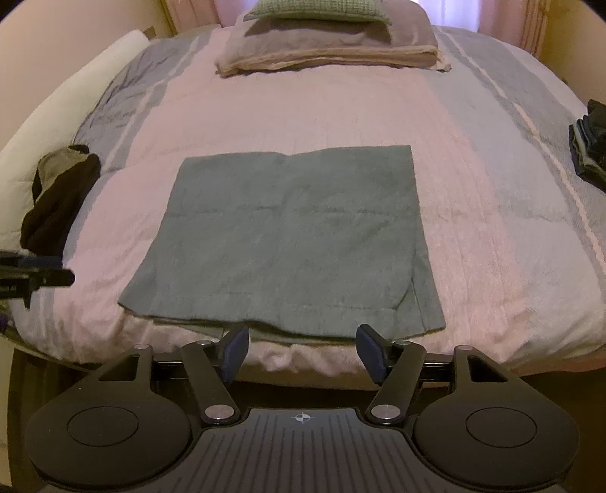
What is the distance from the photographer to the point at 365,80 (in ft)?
2.16

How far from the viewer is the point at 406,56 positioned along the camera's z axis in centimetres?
66.2

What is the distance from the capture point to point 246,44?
2.345 feet

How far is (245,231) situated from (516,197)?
49.3 cm

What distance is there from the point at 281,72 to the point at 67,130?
0.86 metres

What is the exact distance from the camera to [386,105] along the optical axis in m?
0.58

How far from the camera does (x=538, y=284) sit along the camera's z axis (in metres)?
0.32

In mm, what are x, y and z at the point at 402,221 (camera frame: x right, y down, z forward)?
(160, -63, 406)

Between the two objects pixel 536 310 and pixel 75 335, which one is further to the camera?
pixel 75 335

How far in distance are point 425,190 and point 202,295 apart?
1.278ft

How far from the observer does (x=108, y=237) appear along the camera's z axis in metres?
0.50

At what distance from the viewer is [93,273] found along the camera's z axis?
457mm

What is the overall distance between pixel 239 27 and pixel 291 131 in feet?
1.98

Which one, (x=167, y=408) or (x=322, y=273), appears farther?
(x=322, y=273)

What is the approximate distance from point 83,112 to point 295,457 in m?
1.35

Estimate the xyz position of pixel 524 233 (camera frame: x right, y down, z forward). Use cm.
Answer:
(38.3, -5.1, 36.4)

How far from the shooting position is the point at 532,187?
0.41m

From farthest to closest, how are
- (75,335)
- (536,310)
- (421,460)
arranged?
1. (75,335)
2. (536,310)
3. (421,460)

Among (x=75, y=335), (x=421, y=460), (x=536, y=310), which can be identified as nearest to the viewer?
(x=421, y=460)

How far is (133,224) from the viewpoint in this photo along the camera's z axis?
19.86 inches

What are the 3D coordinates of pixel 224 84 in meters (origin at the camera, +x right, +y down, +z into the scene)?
(-0.227, -0.570, 0.762)

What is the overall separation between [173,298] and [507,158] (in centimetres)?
68.6

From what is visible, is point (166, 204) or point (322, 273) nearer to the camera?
point (322, 273)
